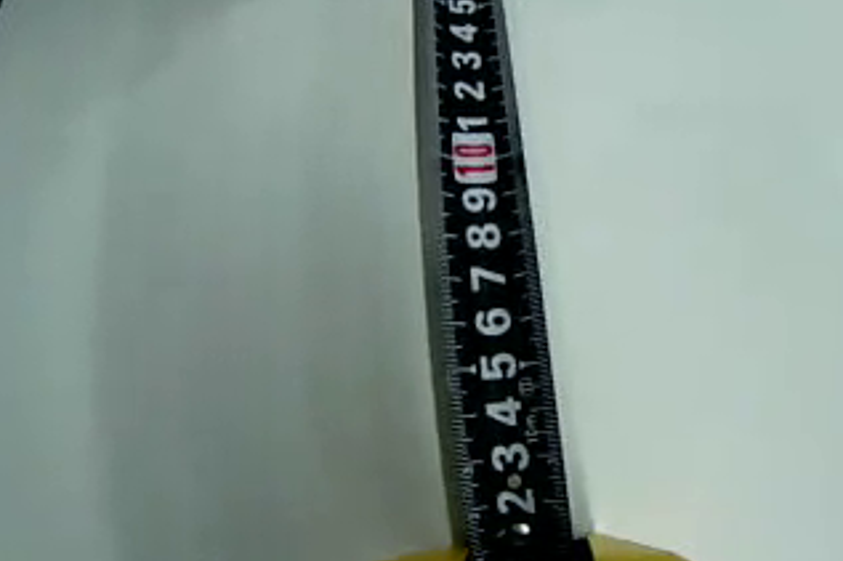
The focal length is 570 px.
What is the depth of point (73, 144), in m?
0.15
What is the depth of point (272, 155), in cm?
14.7
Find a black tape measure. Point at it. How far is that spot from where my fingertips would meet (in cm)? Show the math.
Where the fingertips would meet: at (523, 536), depth ≈ 12.5 cm
Black tape measure: at (487, 296), depth ≈ 12.1 cm
Ahead = object depth - fingertip depth = 12.1 - 12.5 = -0.4 cm
Right of the fingertips ≈ -0.8 cm
Down from the fingertips ≈ -5.8 cm
Straight-line distance = sqrt(ahead^2 + right^2 + down^2) = sqrt((-0.4)^2 + (-0.8)^2 + (-5.8)^2) = 5.9 cm
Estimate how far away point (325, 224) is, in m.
0.14
